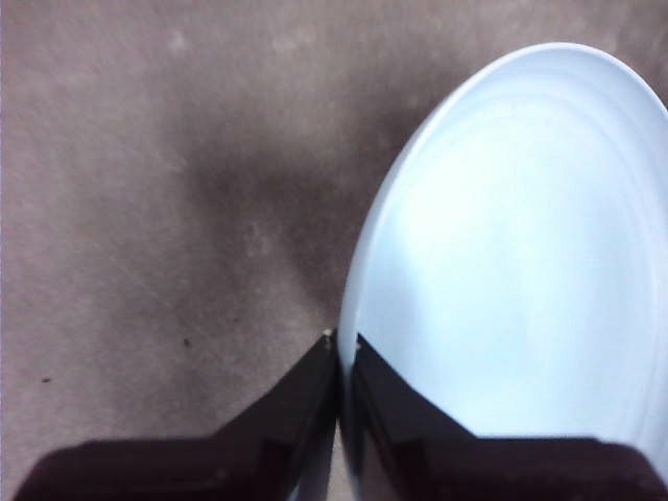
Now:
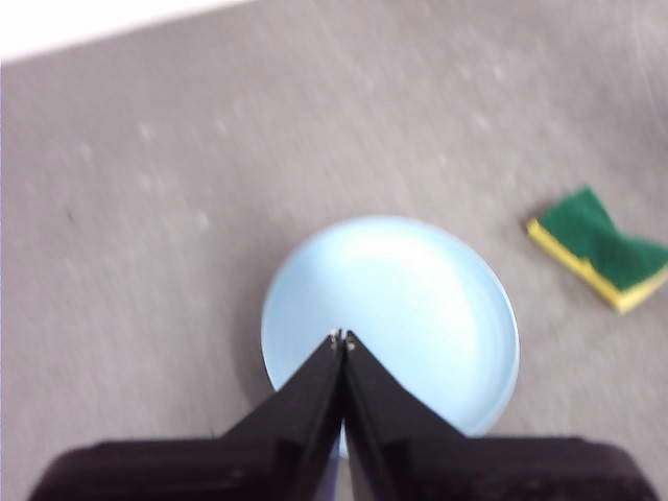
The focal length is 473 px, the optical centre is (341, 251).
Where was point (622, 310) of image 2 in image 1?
out of view
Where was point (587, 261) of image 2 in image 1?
out of view
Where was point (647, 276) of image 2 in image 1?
out of view
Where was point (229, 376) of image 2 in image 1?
[213, 271]
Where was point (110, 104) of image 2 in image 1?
out of view
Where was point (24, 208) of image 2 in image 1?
out of view
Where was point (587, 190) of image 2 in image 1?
out of view
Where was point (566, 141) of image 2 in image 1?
out of view
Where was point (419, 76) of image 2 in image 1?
out of view
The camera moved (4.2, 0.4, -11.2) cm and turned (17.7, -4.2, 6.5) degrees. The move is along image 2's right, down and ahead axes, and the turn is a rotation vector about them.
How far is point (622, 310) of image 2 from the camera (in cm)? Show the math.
Match in image 1: out of view, so can't triangulate
Depth by eye ~ 40.0 cm
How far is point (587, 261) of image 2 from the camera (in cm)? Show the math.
Match in image 1: out of view, so can't triangulate
Depth by eye ~ 41.4 cm
